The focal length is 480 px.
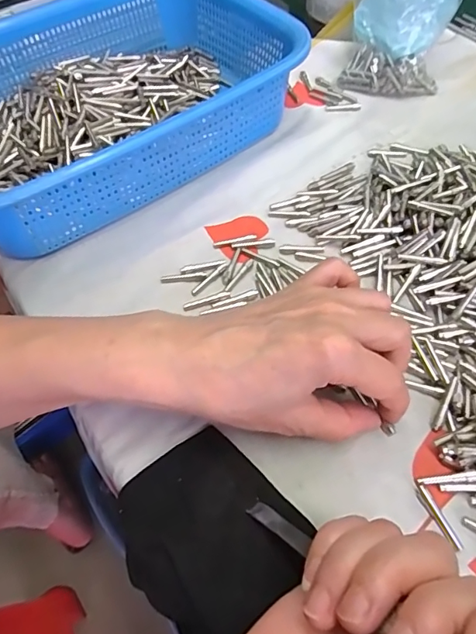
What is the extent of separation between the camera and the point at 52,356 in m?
0.22

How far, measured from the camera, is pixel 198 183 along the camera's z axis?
359 mm

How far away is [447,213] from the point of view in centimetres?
30.2

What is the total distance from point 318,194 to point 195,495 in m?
0.22

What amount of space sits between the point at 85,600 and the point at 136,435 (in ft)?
2.65

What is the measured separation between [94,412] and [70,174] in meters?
0.13

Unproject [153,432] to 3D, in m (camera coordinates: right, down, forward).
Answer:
(-0.044, 0.060, 0.258)

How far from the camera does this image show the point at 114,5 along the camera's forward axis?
15.92 inches

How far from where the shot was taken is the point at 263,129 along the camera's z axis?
36.8 cm

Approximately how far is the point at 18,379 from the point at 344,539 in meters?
0.16

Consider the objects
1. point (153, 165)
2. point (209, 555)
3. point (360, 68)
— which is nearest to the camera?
point (209, 555)

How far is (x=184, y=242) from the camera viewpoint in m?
0.32

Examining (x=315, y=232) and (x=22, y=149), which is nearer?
(x=315, y=232)

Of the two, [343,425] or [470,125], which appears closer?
[343,425]

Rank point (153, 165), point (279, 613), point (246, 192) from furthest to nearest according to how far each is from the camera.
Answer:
point (246, 192) > point (153, 165) > point (279, 613)

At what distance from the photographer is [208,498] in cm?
23.8

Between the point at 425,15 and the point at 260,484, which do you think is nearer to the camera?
the point at 260,484

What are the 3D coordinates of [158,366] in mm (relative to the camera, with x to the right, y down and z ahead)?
(-35, 22, 215)

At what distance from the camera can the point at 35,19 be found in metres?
0.38

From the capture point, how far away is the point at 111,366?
8.55 inches

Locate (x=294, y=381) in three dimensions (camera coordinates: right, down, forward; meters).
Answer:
(0.024, 0.027, 0.207)

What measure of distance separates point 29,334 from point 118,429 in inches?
2.74

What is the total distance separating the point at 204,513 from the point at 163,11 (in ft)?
1.41
